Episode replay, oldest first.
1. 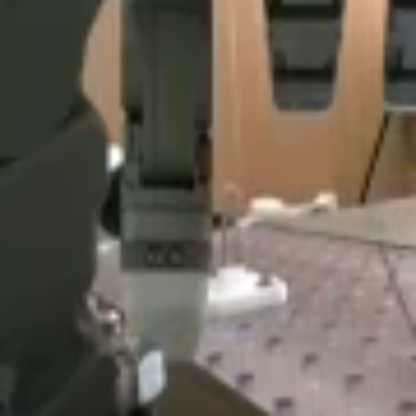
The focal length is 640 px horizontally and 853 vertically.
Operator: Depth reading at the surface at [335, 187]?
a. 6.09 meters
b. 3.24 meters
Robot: b
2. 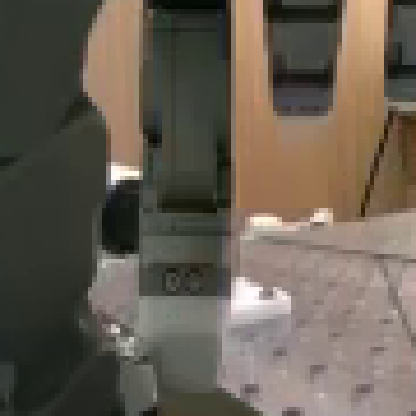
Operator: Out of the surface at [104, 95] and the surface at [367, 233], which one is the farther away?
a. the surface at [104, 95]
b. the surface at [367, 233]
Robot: a
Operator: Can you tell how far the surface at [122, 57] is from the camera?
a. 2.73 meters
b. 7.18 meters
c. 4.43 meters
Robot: a
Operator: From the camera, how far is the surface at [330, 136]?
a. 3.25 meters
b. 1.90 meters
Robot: a
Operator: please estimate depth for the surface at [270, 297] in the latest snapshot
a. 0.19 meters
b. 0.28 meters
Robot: b
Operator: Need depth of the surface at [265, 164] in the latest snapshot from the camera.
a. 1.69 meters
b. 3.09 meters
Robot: b
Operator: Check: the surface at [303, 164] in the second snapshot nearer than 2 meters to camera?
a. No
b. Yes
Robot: a
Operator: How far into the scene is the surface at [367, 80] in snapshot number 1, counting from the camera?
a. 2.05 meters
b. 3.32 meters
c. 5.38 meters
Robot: b
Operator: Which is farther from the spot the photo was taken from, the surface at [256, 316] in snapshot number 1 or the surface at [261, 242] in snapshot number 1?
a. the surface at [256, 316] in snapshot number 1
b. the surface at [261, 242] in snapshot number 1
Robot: b
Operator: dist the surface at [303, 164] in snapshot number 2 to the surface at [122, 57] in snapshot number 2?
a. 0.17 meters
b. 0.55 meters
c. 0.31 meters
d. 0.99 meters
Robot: d
